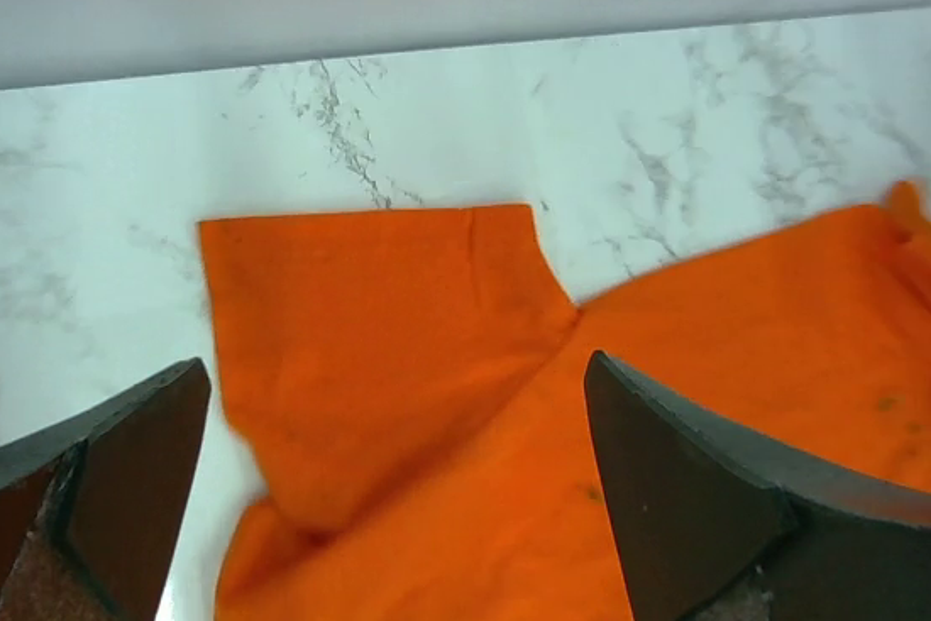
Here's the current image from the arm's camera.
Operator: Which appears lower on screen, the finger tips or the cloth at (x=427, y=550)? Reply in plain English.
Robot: In the shot, the cloth at (x=427, y=550) appears lower than the finger tips.
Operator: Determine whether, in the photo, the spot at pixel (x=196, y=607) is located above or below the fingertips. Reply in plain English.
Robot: In the photo, the spot at pixel (x=196, y=607) is below the fingertips.
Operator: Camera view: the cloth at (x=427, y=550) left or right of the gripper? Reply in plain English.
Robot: Right for the cloth at (x=427, y=550).
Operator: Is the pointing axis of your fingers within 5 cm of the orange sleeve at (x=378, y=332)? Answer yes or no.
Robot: no
